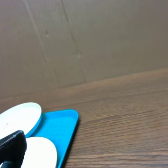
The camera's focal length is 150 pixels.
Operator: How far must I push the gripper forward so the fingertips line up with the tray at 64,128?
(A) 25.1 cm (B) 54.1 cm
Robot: A
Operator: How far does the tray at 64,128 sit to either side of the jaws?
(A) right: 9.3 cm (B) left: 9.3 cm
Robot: B
